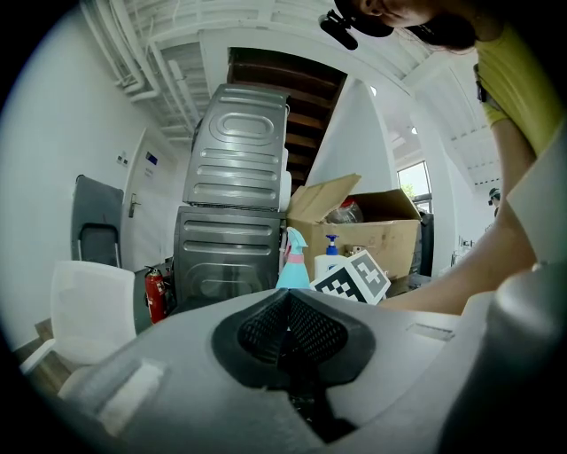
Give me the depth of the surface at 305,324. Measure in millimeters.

Close to 82 mm.

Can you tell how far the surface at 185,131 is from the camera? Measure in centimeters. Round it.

Depth: 165 cm.

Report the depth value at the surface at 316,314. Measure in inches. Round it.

3 in or so.

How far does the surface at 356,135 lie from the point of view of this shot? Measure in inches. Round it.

The depth is 43 in.

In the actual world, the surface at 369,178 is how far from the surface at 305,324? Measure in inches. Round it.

Around 48 in.

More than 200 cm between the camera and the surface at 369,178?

no

